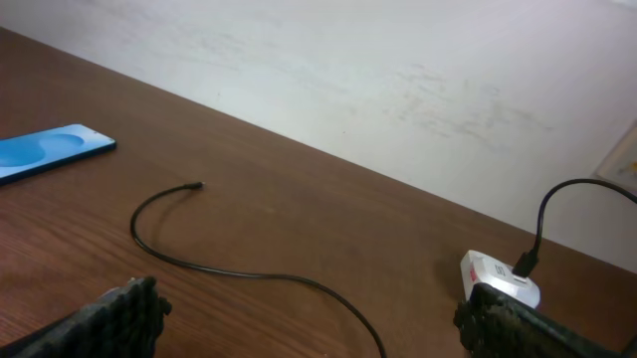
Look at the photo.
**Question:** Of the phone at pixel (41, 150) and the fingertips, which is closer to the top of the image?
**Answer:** the phone at pixel (41, 150)

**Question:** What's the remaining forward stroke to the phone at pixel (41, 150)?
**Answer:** around 286 millimetres

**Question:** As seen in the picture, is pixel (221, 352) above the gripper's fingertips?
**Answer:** no

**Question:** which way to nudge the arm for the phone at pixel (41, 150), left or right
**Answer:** left

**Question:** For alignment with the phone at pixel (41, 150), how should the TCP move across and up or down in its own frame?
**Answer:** left 329 millimetres, then down 57 millimetres

